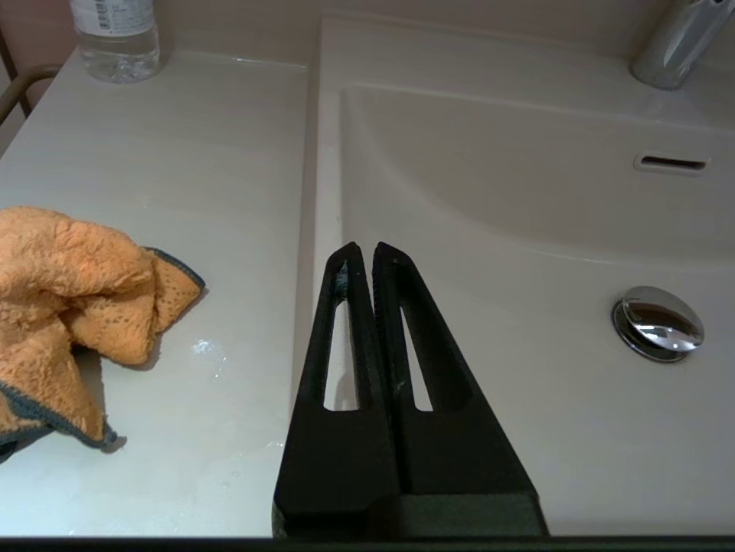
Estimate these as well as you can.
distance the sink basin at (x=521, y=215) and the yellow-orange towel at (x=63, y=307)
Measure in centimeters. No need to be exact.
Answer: 37 centimeters
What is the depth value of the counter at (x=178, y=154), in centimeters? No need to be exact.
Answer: 38 centimeters
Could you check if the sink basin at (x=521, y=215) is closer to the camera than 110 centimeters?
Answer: yes
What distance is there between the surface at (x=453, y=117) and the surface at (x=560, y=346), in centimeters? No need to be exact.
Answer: 20 centimeters
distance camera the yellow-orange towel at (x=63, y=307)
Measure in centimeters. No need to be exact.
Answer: 24 centimeters
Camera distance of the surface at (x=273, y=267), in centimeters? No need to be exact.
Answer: 33 centimeters
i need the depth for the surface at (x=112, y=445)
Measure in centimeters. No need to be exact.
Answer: 24 centimeters
